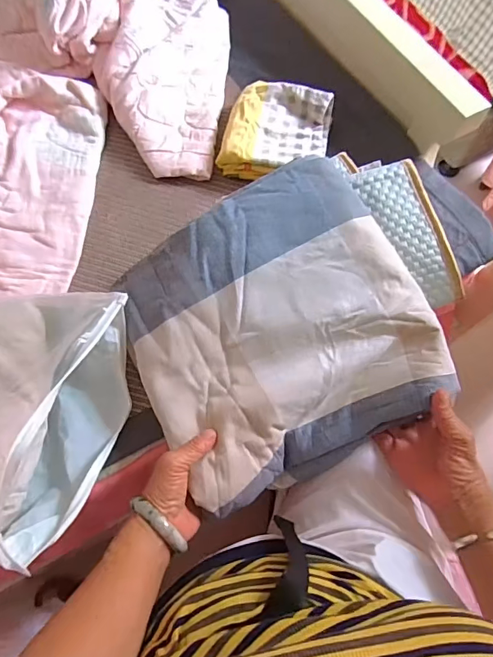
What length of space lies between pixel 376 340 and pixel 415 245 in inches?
5.22

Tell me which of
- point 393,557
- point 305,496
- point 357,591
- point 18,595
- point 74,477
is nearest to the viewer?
point 357,591

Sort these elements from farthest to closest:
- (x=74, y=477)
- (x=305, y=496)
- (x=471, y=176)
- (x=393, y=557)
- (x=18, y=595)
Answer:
(x=471, y=176) → (x=18, y=595) → (x=305, y=496) → (x=74, y=477) → (x=393, y=557)

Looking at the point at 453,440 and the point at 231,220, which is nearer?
the point at 453,440

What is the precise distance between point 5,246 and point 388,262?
492mm

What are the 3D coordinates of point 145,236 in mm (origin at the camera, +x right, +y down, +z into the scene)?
(-143, -130, 612)

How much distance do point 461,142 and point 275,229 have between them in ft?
3.151

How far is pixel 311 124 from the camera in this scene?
645 millimetres

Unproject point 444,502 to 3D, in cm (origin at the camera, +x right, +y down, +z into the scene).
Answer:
(20.3, 17.8, 44.3)

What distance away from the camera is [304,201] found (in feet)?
1.581

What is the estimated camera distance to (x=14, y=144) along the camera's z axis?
2.094 ft

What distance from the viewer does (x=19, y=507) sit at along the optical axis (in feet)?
1.486

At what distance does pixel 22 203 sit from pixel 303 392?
464 mm

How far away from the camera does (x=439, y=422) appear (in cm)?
44.5

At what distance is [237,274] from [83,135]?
0.369m

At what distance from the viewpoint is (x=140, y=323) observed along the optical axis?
0.498 m

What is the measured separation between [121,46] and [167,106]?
0.114m

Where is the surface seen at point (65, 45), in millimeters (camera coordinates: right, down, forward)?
(-277, -433, 661)

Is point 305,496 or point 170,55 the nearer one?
point 305,496

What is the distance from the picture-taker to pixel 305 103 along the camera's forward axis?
0.630 m

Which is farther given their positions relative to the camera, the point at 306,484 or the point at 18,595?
the point at 18,595

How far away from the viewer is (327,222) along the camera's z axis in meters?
0.481

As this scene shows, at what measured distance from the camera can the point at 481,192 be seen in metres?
1.282
